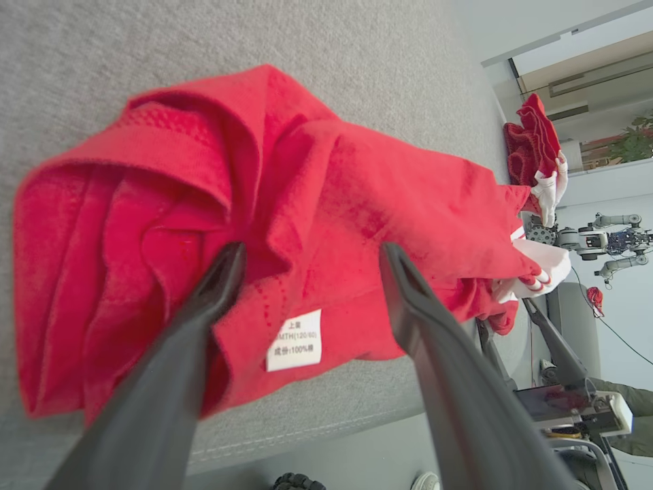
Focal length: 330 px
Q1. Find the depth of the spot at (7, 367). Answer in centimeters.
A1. ~7.5 cm

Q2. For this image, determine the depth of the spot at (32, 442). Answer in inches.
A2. ~3.3 in

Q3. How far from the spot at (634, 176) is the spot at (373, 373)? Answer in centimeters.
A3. ~318.5 cm

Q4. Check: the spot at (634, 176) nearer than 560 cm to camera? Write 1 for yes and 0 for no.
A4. 1

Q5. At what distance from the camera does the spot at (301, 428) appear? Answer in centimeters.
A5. ~17.6 cm

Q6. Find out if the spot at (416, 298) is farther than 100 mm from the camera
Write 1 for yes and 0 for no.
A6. 0

